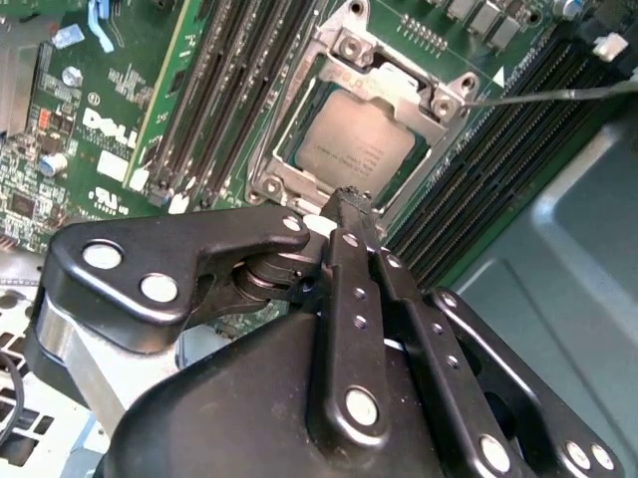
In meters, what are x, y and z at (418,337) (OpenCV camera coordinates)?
(0.023, 0.023, 0.091)

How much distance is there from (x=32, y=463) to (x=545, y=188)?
0.958 feet

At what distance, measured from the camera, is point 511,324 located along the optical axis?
0.173 metres

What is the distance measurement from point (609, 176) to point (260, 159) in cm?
15.3

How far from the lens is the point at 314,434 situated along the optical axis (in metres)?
0.061

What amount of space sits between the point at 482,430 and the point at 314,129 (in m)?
0.133

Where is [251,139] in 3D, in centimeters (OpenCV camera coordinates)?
(-3.0, -4.4, 18.0)

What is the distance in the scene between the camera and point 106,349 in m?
0.067

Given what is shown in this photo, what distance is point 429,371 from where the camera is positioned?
0.267 ft

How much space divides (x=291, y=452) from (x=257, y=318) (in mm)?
188

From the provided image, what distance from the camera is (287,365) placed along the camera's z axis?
72 mm

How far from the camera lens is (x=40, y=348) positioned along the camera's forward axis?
76 millimetres

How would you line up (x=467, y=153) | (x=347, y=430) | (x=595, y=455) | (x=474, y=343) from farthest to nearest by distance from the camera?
(x=467, y=153) > (x=474, y=343) > (x=595, y=455) > (x=347, y=430)

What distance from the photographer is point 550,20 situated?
0.154 m

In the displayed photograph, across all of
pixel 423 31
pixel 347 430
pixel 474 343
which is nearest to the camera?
pixel 347 430

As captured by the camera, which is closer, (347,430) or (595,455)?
(347,430)

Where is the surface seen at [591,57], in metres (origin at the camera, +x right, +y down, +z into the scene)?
(0.108, -0.071, 0.153)

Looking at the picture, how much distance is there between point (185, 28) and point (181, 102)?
1.55 inches

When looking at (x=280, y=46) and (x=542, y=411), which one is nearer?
(x=542, y=411)

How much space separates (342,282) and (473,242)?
133mm

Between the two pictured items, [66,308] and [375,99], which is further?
[375,99]

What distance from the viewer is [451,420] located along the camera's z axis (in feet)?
0.230

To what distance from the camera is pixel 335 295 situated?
0.089 metres
